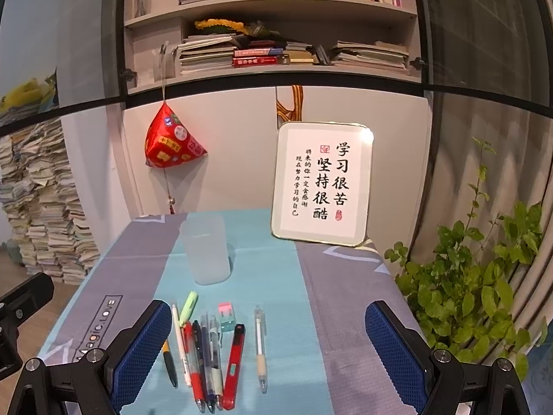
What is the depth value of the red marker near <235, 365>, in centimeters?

26.8 cm

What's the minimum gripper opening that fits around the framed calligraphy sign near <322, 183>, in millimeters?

192 mm

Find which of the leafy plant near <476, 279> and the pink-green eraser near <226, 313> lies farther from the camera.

The leafy plant

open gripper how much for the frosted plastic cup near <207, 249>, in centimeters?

6.7 cm

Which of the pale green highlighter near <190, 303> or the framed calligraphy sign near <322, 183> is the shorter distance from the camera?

The pale green highlighter

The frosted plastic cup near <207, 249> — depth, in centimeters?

37.2 cm

